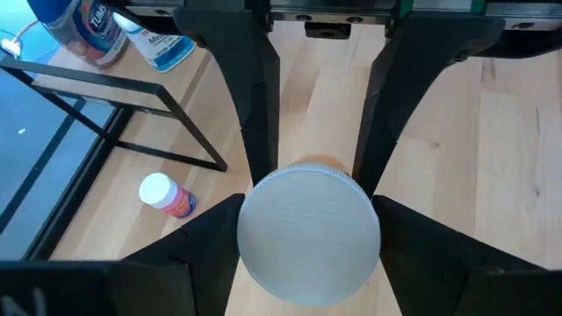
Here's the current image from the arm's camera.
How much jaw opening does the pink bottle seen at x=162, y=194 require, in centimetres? It measures about 3 centimetres.
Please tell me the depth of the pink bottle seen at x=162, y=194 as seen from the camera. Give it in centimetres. 32 centimetres or so.
